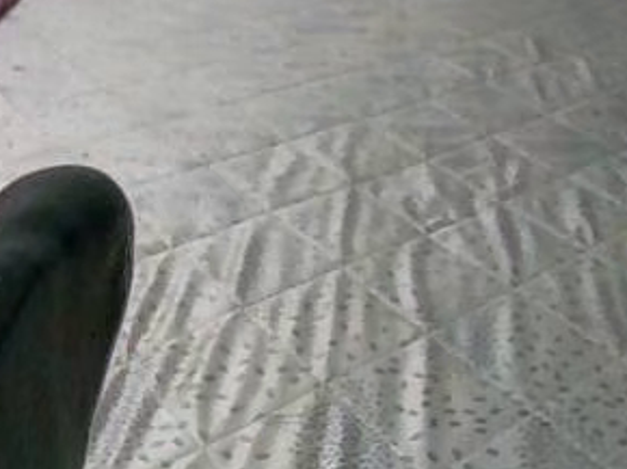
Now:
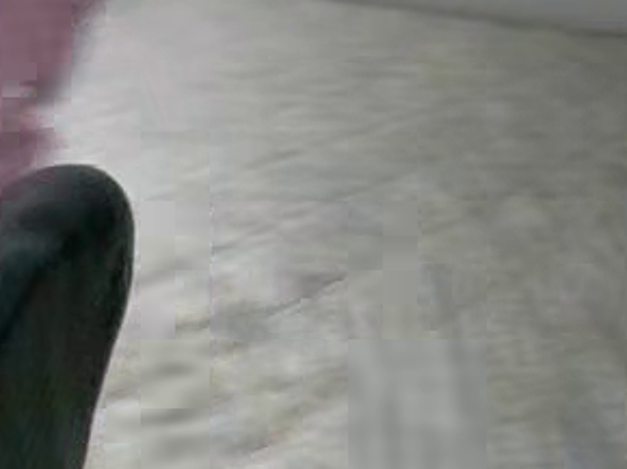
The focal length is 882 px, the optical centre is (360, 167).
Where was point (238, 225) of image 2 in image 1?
hidden
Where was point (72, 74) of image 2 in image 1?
out of view
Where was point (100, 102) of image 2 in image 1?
[2, 63]
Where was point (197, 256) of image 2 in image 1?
hidden
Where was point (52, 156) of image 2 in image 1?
out of view
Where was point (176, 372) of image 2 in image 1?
out of view
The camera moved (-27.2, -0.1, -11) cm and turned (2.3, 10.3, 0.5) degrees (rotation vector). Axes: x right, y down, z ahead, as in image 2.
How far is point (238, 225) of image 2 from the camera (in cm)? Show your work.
Same point in image 1: hidden, so can't triangulate
Estimated depth ≈ 82.5 cm
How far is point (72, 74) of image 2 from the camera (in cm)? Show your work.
Same point in image 1: out of view, so can't triangulate
Estimated depth ≈ 105.3 cm
